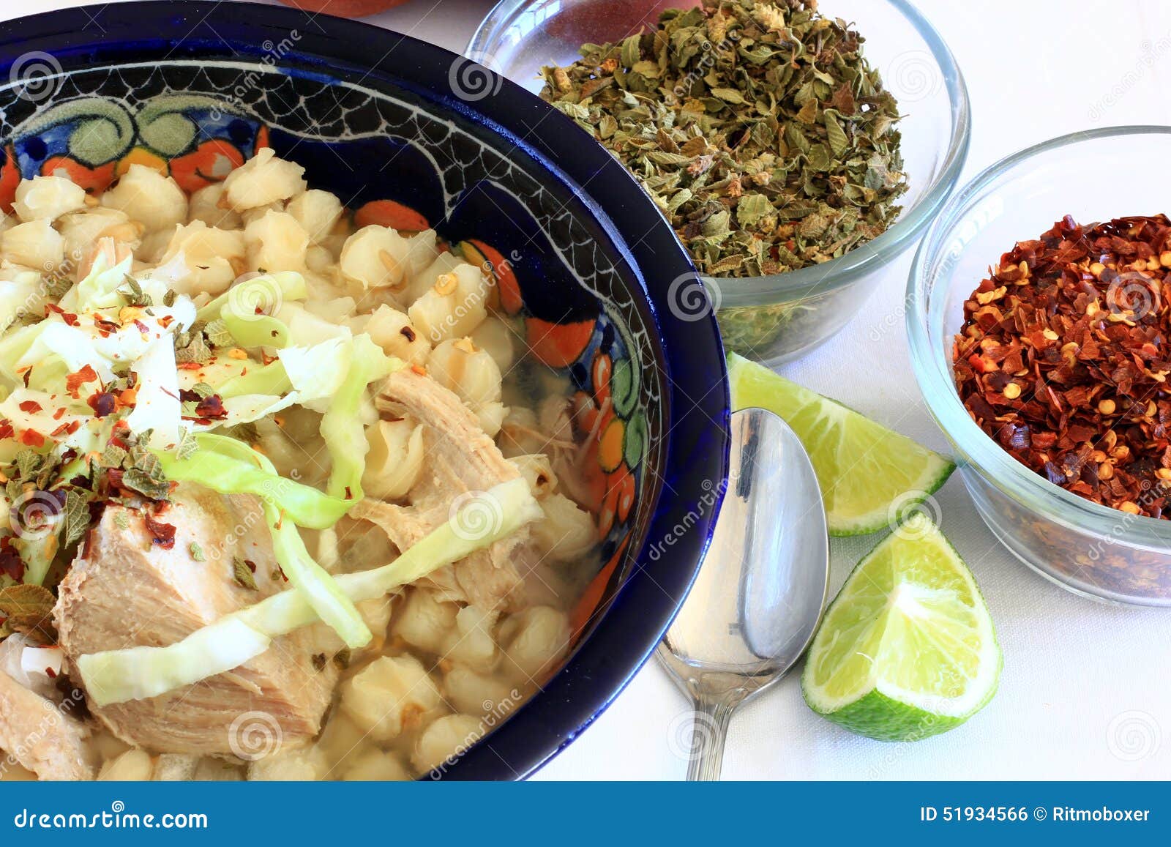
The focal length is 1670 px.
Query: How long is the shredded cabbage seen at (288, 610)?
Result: 79mm
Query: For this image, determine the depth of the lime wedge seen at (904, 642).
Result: 309mm
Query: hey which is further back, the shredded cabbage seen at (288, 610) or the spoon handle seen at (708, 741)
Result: the spoon handle
